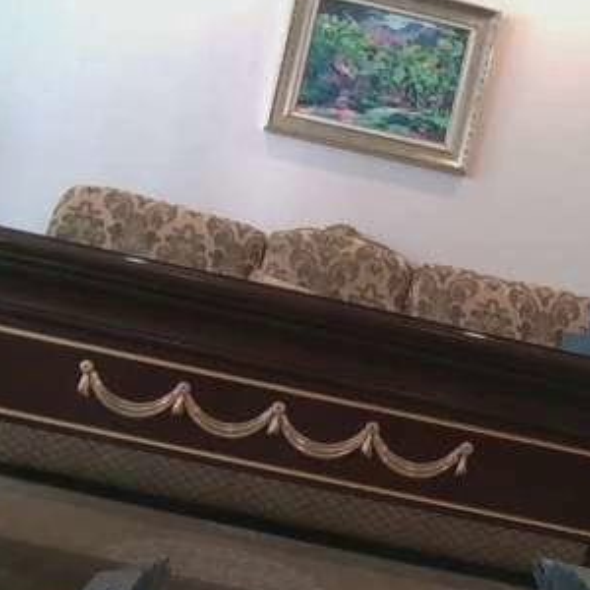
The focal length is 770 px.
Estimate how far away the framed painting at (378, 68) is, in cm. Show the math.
True size ~ 79.5 cm
Edge pixels: (286, 47), (482, 92)
Apparent size = sqrt((482 - 286)**2 + (92 - 47)**2) = 201 px
Depth = focal length * true size / apparent size = 770 * 79.5 / 201 = 304.6 cm
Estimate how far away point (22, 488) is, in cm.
201.4
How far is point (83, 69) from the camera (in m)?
3.026
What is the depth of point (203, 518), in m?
2.124
